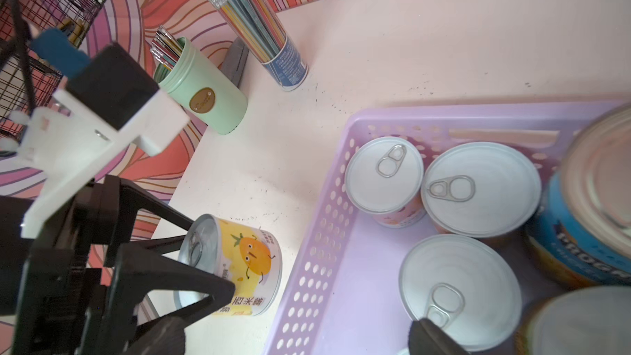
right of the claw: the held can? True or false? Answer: False.
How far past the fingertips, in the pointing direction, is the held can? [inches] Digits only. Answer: 3.1
